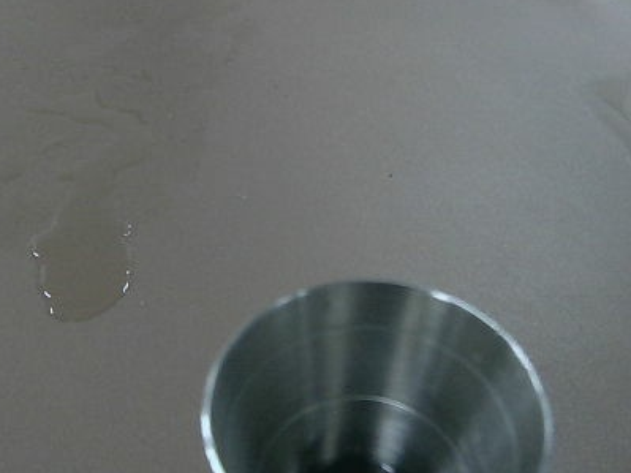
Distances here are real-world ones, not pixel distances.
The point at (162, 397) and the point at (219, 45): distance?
24.3 cm

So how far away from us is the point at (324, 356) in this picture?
12.1 cm

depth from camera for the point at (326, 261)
29.3 cm

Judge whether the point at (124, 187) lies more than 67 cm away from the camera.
No

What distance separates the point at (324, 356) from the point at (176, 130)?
25.3 cm

